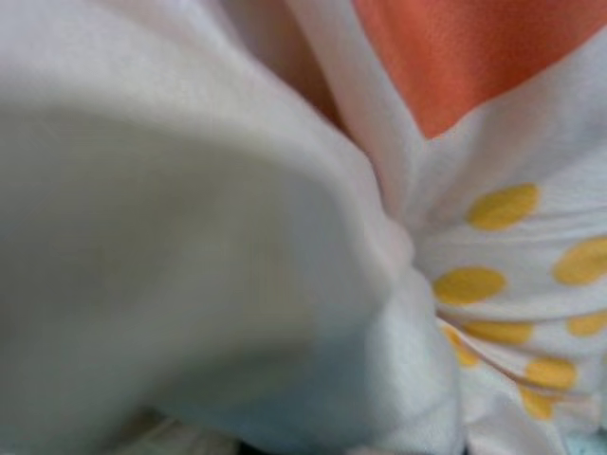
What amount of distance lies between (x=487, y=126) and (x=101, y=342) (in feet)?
0.25

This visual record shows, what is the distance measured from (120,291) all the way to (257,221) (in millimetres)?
27

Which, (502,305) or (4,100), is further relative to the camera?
(502,305)

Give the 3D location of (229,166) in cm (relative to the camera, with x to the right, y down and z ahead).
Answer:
(-1.3, -1.0, 6.7)

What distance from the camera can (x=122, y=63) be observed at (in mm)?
61

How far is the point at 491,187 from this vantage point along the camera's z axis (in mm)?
71

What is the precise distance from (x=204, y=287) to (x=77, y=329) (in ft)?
0.07

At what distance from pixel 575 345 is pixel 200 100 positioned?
9.8cm

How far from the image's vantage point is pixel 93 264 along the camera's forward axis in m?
0.07

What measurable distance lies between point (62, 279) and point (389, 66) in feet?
0.21

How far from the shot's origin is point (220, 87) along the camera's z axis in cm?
6.6

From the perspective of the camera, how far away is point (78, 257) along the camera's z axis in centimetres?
6.5

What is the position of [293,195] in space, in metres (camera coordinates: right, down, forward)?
(-0.003, -0.005, 0.069)

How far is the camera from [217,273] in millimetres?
71

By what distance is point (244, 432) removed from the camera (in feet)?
0.23

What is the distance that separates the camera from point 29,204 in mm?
60

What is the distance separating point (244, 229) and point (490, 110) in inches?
1.83

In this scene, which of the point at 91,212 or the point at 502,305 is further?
the point at 502,305

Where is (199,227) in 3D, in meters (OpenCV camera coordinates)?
(-0.019, 0.000, 0.070)

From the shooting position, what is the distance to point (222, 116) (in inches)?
2.57
